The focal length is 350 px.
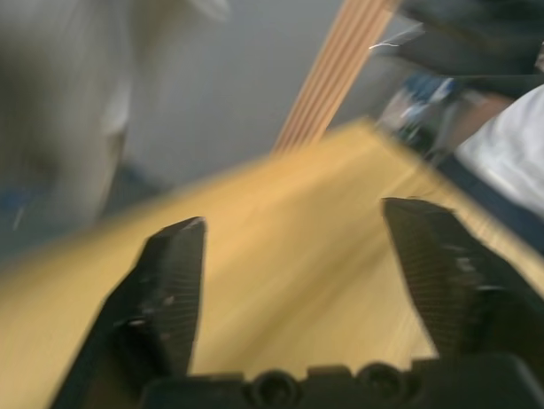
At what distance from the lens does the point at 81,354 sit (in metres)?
0.063

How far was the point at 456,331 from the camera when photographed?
0.070m

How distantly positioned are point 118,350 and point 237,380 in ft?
0.076

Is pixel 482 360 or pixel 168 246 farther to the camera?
pixel 168 246

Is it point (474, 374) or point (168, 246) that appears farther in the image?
point (168, 246)

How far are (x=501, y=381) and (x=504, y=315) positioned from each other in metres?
0.017

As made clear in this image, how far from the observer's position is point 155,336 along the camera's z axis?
0.213 ft

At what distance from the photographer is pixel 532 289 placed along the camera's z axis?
0.215ft

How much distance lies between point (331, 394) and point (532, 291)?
43 mm

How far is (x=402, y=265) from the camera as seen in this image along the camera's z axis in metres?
0.097

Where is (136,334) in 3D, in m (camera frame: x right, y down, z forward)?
(-0.025, 0.024, 0.064)

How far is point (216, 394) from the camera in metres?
0.057

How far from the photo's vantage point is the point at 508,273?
2.66 inches

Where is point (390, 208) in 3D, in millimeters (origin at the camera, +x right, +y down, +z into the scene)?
(35, 1, 105)

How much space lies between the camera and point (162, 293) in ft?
0.222

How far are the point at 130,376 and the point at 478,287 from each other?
0.224 feet

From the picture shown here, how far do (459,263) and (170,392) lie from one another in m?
0.058

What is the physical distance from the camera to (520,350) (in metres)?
0.065

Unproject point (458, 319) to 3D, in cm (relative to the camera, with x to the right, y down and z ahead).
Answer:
(3.7, 2.3, 6.9)
